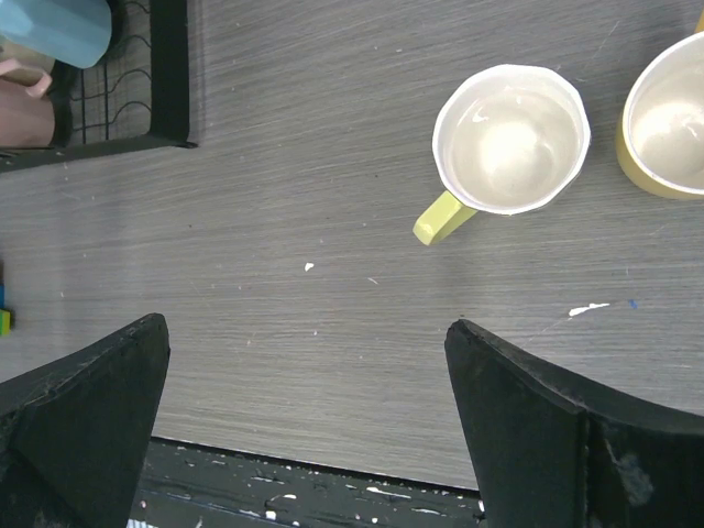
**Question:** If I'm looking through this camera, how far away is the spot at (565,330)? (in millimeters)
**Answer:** 368 mm

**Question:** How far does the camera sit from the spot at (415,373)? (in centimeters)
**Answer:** 41.4 cm

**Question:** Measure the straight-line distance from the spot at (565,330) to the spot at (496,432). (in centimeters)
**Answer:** 28.8 cm

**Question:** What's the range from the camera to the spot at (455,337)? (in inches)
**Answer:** 5.6 in

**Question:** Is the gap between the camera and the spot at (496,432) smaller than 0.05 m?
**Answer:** no

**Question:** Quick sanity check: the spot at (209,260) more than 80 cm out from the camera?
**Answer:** no

